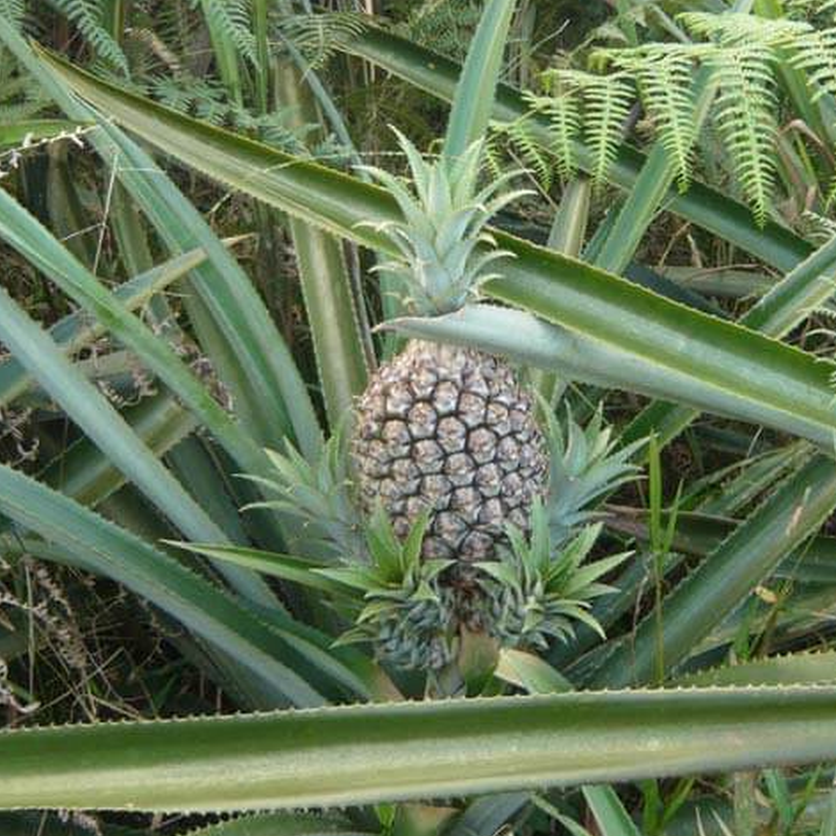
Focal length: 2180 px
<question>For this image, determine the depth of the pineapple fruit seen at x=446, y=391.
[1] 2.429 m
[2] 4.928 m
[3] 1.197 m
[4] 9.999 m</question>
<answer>[3] 1.197 m</answer>
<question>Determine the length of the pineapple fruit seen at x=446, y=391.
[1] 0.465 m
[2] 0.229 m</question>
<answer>[2] 0.229 m</answer>
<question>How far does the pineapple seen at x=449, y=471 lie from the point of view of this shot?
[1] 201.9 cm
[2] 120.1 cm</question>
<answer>[2] 120.1 cm</answer>
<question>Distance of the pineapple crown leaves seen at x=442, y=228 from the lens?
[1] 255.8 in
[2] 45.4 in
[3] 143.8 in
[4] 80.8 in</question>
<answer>[2] 45.4 in</answer>
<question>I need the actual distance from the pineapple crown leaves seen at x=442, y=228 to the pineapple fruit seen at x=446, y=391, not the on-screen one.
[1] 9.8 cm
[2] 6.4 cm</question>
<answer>[1] 9.8 cm</answer>
